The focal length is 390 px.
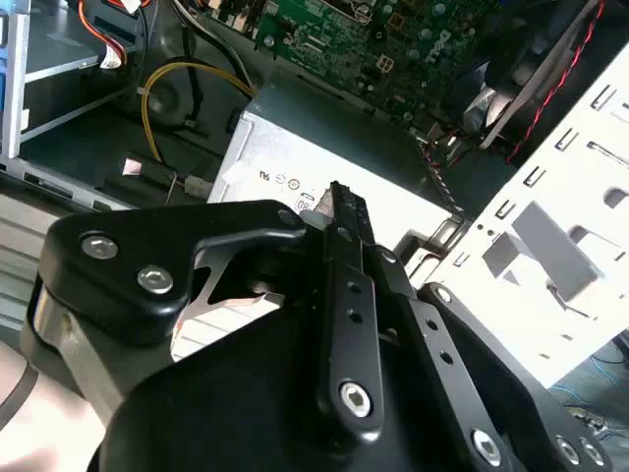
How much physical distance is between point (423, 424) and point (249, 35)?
31.2 centimetres

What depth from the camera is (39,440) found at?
0.404m

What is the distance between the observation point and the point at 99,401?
0.231 feet

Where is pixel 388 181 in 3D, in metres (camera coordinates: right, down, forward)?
(0.042, -0.029, 0.218)

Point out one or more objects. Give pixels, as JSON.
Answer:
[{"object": "wires", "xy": [194, 82]}]

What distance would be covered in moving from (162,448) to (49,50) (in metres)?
0.273

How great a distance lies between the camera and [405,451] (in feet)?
0.224

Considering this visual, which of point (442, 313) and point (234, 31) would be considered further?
point (234, 31)

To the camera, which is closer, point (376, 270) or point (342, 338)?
point (342, 338)

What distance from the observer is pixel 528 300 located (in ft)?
1.501

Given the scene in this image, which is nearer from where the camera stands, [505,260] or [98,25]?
[98,25]

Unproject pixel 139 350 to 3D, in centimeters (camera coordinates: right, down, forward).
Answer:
(-3.3, 2.2, 7.4)

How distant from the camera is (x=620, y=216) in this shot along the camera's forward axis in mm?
386

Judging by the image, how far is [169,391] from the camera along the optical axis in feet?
0.198

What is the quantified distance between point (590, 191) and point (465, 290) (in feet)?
0.531

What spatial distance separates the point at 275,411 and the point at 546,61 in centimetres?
19.7

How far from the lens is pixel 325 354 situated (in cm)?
7.2

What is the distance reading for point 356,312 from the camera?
0.087 meters
